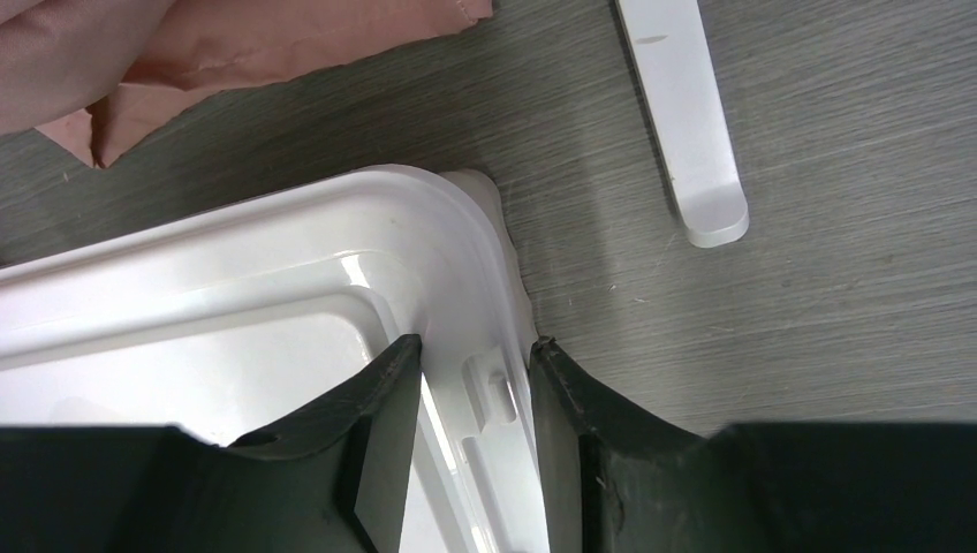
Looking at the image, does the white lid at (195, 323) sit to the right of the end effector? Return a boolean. False
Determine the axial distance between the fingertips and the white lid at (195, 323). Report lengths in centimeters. 1.3
